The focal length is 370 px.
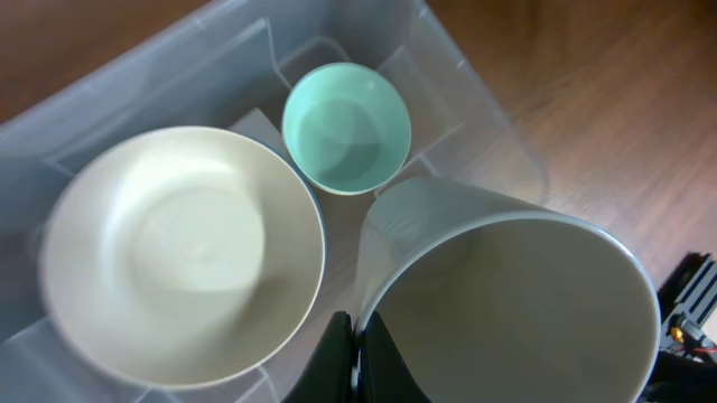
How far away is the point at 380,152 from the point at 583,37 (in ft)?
1.203

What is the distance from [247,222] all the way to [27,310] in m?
0.200

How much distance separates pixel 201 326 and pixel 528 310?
10.84 inches

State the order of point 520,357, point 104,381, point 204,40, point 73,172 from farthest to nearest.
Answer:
1. point 104,381
2. point 73,172
3. point 204,40
4. point 520,357

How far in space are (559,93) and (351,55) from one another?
0.950 ft

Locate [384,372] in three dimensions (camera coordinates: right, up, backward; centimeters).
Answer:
(0.4, -2.9, -6.3)

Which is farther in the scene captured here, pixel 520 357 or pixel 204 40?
pixel 204 40

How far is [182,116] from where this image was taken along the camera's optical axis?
345 millimetres

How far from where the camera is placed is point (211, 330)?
0.316 meters

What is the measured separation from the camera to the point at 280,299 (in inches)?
12.76

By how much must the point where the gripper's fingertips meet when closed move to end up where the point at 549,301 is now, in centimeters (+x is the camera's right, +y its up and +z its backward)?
(7.3, -0.4, -4.2)

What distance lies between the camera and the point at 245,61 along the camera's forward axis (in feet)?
1.087

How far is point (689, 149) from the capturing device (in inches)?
21.39

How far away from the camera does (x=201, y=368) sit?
0.930 ft

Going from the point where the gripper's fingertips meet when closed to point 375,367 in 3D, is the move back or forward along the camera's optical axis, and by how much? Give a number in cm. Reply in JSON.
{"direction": "back", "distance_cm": 3.1}

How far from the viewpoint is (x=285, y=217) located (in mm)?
333

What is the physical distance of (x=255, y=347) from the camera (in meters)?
0.296

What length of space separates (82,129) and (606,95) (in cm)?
60.7

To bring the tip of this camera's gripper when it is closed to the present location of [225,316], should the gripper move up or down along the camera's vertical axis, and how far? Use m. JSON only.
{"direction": "down", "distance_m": 0.068}

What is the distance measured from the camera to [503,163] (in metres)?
0.453

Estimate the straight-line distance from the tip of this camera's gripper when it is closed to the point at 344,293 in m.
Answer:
0.299

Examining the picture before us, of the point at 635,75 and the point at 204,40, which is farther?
the point at 635,75

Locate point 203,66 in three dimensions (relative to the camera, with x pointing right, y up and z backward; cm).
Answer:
(-12.6, 10.9, -29.1)

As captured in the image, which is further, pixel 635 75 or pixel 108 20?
pixel 635 75

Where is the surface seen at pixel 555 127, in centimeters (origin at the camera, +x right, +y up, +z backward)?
(25.9, 10.0, -47.9)

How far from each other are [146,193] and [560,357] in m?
0.321

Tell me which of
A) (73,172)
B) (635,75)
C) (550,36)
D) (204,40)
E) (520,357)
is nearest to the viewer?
(520,357)
